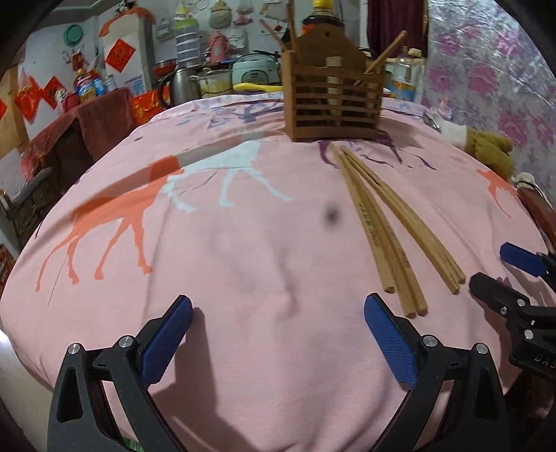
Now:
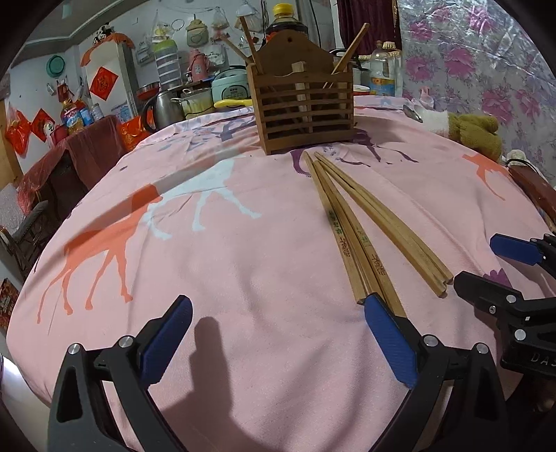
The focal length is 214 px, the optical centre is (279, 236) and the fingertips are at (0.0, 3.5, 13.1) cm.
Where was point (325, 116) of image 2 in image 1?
[352, 112]
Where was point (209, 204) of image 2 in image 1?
[237, 181]
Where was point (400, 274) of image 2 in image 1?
[421, 270]
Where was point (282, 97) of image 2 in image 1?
[314, 88]
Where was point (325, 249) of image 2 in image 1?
[355, 239]
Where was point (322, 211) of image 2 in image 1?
[350, 203]
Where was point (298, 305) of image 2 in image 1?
[334, 289]
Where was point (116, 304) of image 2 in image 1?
[132, 275]
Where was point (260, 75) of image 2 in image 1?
[298, 63]
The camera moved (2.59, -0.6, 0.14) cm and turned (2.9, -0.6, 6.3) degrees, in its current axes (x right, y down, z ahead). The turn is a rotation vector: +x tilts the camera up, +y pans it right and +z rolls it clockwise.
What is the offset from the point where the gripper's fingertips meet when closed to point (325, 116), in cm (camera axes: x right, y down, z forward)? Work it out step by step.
Same point in image 1: (352, 112)
Lens distortion: too large to triangulate
Estimated depth ≈ 27.1 cm
Right of the camera ≈ 6.7 cm
Down from the camera ≈ -17.5 cm
From the fingertips = (right, down, depth) - fingertips = (6.7, -17.5, 27.1) - (0.0, 3.5, 13.1) = (6.7, -21.0, 14.0) cm
Between the fingers? no
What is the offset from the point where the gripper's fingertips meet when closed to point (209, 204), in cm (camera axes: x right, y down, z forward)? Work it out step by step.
Same point in image 1: (237, 181)
Lens distortion: small
Without the rotation = (237, 181) rotated by (-2.9, 0.6, -6.3) degrees = (235, 197)
Disparity in x = 235 - 209 = 26 px
Pixels from centre = 235 - 279 = -44 px
Depth = (focal length · move right - pixels from centre · move ahead) / disparity = (214 · 2.59 - (-44) · 0.14) / 26 = (554.26 - (-6.16)) / 26 = 560.42 / 26 = 21.6 cm
Right of the camera ≈ -7.3 cm
Down from the camera ≈ -3.4 cm
From the fingertips = (right, down, depth) - fingertips = (-7.3, -3.4, 21.6) - (0.0, 3.5, 13.1) = (-7.3, -6.9, 8.5) cm
Between the fingers? no
